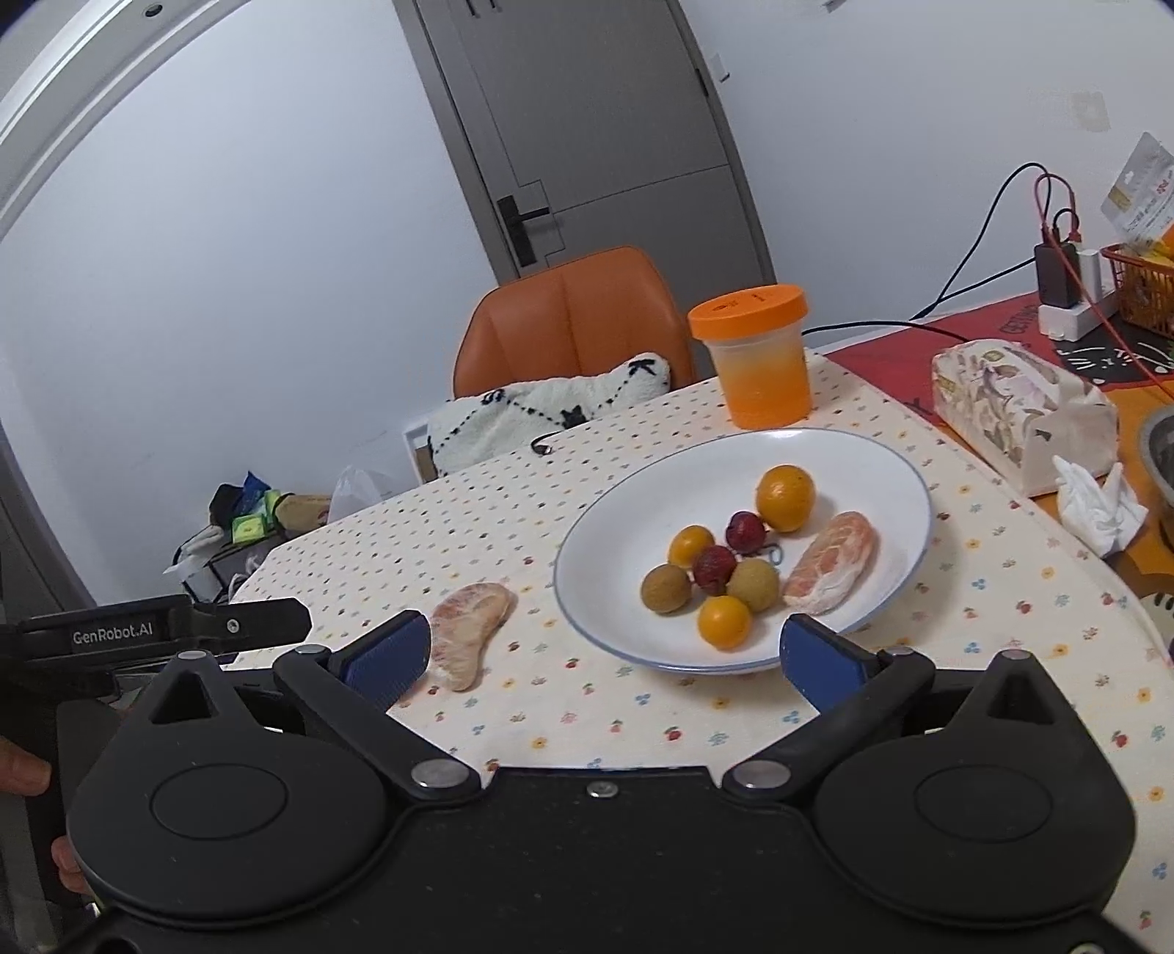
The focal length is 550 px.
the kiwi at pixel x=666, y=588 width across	2.7 cm
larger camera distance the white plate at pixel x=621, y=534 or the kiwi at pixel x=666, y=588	the white plate
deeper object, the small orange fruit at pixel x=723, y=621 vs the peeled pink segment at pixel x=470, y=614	the peeled pink segment
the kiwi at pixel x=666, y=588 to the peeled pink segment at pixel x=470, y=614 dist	13.4 cm
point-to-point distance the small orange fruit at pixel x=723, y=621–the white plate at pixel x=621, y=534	11.7 cm
